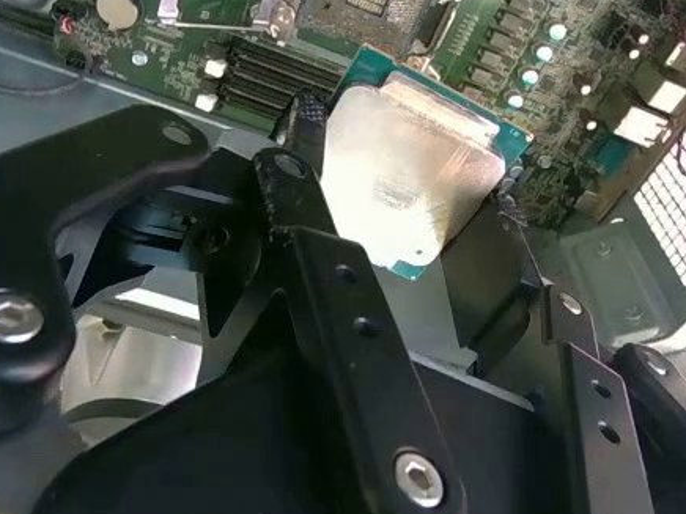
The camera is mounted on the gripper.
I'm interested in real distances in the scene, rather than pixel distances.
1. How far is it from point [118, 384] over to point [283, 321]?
Around 347 millimetres, point to point.
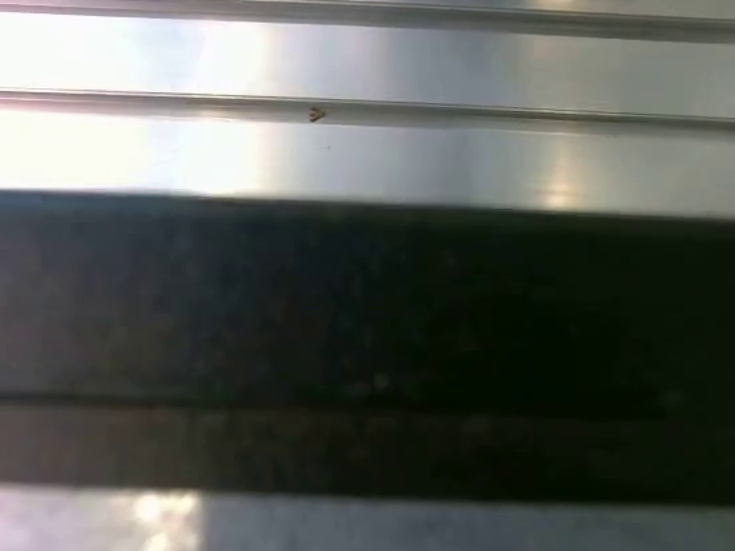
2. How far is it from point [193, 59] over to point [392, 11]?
Around 80 millimetres, point to point.
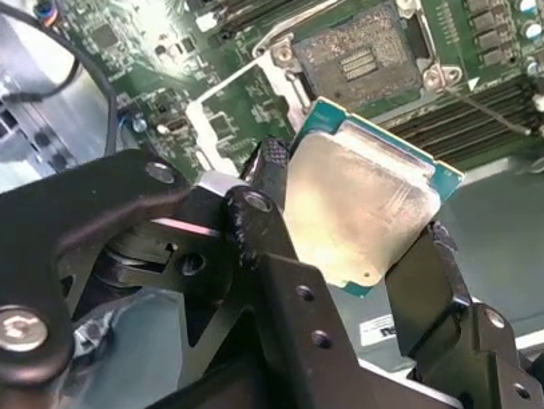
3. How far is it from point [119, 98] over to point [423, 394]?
Around 281 millimetres, point to point.
